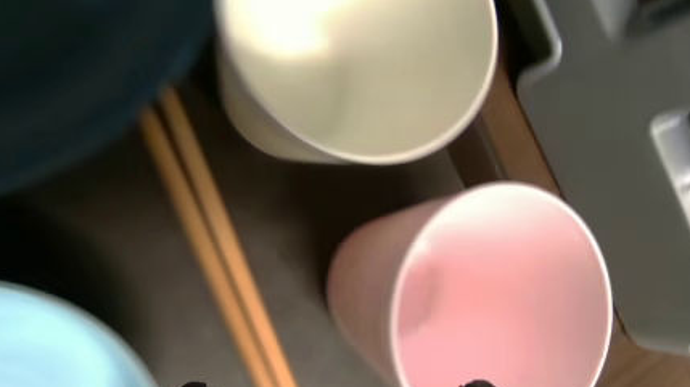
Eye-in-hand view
Input: Find the difference in distance from the camera, the chopsticks near 235,302 versus the point at 126,355. (in inches)
Output: Something like 1.3 inches.
Input: the depth at the pinkish cup near 497,307? (in inches)
Output: Approximately 7.5 inches.
Input: Quick check: how far is the pinkish cup near 497,307 from the chopsticks near 235,302? (in inches)
Output: Around 3.9 inches, point to point.
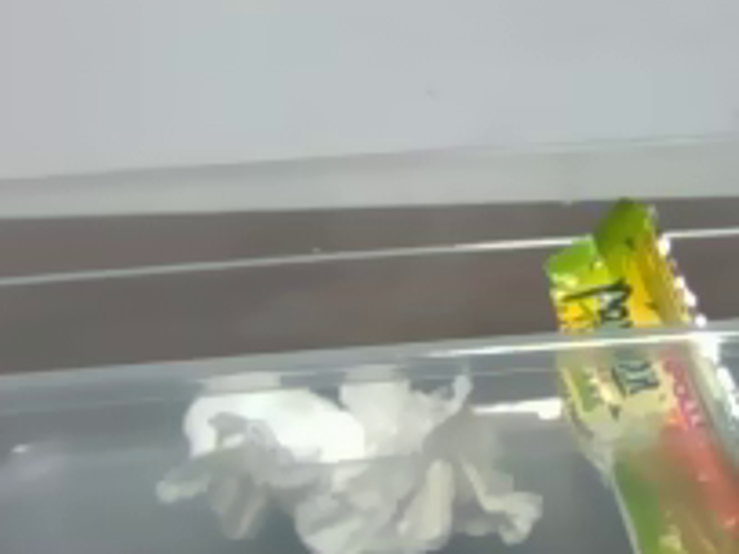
Input: Find the difference in distance from the camera, the point at 1,100 versus the crumpled tissue near 358,468. (in inches)
Output: Something like 13.1 inches.
Input: the depth at the point at 129,475? (in inches)
Output: Approximately 13.1 inches.
Input: Quick check: how far is the yellow-green wrapper near 668,410 from the crumpled tissue near 358,468? (in inches)
Output: Around 3.2 inches, point to point.
